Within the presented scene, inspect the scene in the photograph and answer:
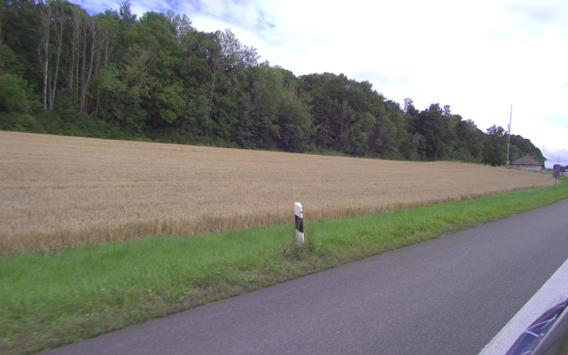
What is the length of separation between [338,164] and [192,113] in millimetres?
31103

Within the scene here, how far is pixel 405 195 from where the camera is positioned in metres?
23.1

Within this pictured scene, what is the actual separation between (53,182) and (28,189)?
187cm

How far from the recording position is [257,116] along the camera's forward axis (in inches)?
2964

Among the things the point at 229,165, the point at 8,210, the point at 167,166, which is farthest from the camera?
the point at 229,165

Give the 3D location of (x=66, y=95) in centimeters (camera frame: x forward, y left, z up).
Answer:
(5545, 3843, 1393)

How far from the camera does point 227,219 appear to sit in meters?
11.0

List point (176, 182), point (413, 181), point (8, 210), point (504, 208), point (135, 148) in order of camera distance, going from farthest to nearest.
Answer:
point (135, 148) > point (413, 181) > point (176, 182) > point (504, 208) > point (8, 210)

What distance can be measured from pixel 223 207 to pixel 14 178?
9.60m

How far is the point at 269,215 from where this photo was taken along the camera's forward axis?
41.0ft

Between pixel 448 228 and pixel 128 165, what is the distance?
19.8m

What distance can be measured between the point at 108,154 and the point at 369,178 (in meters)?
24.5

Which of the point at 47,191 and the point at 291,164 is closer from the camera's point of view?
the point at 47,191

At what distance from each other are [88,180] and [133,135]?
4666cm

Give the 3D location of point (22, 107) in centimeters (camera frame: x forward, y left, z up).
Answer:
(4555, 3804, 977)

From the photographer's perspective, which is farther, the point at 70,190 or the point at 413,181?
the point at 413,181

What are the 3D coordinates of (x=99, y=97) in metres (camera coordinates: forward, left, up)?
(54.12, 31.80, 13.29)

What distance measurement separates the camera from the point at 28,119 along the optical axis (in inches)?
1803

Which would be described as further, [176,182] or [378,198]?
[378,198]

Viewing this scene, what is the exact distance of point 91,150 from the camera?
30246 mm

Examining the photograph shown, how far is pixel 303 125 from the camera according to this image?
79.6 meters

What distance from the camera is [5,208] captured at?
365 inches

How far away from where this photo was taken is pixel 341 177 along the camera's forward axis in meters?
31.0
